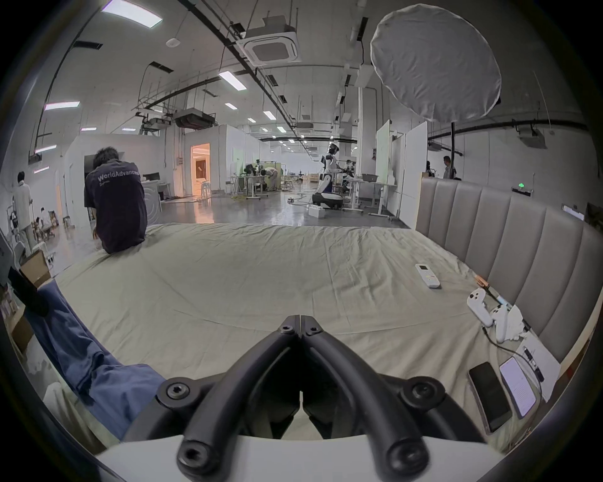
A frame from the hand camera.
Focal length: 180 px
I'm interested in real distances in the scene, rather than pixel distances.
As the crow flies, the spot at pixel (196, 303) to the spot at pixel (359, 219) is 3.34m.
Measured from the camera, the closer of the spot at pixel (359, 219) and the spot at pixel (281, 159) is the spot at pixel (359, 219).
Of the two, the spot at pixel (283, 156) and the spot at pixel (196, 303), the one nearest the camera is the spot at pixel (196, 303).
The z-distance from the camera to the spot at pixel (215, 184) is 6.48m.
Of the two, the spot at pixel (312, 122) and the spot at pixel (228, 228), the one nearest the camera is the spot at pixel (228, 228).
